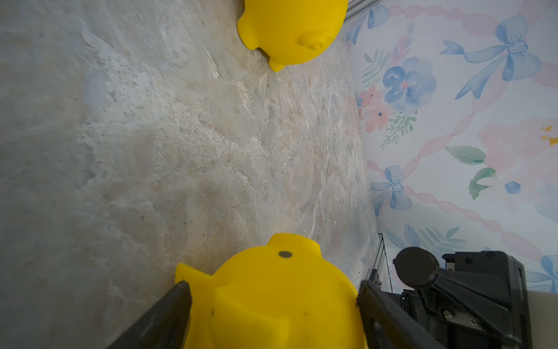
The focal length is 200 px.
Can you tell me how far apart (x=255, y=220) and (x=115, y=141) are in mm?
115

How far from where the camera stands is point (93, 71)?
9.9 cm

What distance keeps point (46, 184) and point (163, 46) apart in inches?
3.94

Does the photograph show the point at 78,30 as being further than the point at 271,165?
No

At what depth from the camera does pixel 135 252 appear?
0.338 feet

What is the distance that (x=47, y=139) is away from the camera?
8.3 cm

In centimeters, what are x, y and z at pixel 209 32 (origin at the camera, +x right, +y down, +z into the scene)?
(-5.5, -11.5, 16.4)

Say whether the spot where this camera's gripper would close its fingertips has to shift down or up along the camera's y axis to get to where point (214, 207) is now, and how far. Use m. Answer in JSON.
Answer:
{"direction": "up", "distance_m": 0.030}

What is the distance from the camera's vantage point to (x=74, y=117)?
0.091 metres

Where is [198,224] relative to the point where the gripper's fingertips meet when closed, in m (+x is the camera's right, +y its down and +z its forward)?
(-0.052, -0.021, 0.038)

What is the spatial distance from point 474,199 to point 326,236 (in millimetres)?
540

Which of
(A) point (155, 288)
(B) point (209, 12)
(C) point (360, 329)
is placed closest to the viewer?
(C) point (360, 329)

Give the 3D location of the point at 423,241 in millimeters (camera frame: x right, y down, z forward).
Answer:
(485, 194, 632)

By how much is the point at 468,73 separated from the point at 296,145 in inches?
23.22

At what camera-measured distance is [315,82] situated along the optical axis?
346 mm

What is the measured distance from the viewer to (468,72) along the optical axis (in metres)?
0.516

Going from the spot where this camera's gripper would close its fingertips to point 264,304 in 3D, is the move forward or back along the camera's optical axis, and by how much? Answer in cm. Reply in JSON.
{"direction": "back", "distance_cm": 1.8}

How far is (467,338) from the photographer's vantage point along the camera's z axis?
0.181 m

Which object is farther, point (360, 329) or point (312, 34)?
point (312, 34)

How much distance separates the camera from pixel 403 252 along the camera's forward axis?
7.08 inches

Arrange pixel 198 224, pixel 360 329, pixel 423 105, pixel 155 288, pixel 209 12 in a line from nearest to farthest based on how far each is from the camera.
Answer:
pixel 360 329
pixel 155 288
pixel 198 224
pixel 209 12
pixel 423 105

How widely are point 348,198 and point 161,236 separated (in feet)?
1.242

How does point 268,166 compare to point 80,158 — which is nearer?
point 80,158

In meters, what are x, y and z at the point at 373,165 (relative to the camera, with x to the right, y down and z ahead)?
(0.347, -0.042, 0.686)

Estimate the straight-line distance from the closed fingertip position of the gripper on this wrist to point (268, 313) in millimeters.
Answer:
22

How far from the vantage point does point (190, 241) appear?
127 mm

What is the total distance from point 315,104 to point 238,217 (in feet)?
0.823
